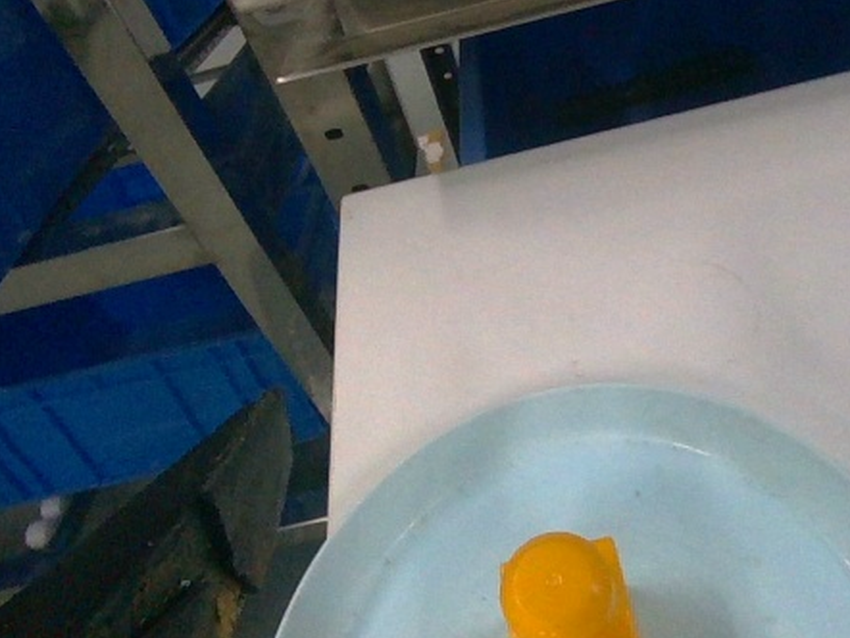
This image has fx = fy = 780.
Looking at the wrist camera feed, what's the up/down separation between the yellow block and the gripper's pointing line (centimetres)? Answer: Roughly 8.2 cm down.
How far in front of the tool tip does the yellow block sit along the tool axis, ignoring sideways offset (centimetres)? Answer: 2.8 cm forward.
